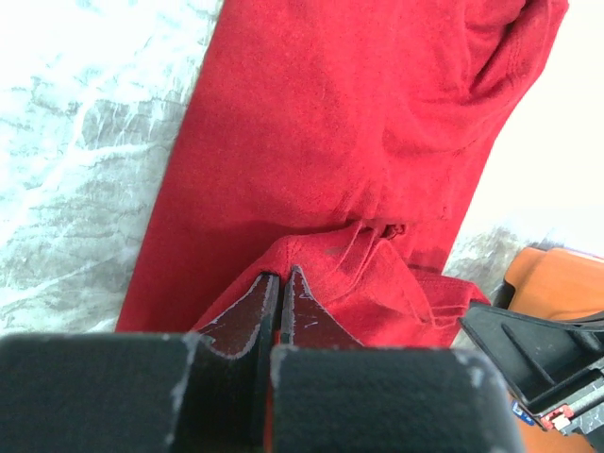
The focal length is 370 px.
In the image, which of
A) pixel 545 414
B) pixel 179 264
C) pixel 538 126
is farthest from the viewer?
pixel 538 126

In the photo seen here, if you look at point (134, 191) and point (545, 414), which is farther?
point (545, 414)

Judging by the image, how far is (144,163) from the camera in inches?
5.94

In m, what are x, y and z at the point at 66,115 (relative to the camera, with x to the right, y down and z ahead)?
(-0.083, -0.040, 0.129)

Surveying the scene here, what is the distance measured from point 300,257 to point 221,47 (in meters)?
0.094

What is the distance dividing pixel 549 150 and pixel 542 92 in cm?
9.2

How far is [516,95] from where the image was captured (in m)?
0.281

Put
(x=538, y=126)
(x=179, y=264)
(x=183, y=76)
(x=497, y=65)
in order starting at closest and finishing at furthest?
(x=183, y=76)
(x=179, y=264)
(x=497, y=65)
(x=538, y=126)

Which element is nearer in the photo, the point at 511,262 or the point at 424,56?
the point at 424,56

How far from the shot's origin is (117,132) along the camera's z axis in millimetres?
141

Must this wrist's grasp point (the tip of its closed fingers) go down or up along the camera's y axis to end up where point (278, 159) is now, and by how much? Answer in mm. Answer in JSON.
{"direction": "up", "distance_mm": 51}

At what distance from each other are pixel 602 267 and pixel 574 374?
23.9 centimetres

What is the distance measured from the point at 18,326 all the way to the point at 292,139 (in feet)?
0.453

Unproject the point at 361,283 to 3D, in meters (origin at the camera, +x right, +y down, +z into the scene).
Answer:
(0.033, 0.030, 0.200)

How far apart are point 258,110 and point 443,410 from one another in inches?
6.19

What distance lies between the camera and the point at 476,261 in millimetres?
396

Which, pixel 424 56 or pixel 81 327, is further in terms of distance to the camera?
pixel 424 56

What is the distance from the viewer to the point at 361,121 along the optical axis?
0.197 metres

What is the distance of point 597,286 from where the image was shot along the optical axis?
1.304 feet

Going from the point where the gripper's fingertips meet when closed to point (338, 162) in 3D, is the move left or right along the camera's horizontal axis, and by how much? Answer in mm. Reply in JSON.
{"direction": "right", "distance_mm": 26}

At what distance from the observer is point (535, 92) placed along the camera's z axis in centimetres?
35.5

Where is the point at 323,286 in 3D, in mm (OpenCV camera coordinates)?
(10, 27, 172)

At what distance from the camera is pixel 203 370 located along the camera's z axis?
4.1 cm

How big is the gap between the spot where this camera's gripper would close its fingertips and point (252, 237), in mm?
44

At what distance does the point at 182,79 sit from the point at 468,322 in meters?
0.254

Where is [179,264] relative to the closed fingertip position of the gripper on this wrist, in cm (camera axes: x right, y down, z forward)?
(-5.0, -0.1, 2.1)

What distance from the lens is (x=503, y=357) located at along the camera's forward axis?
0.268 metres
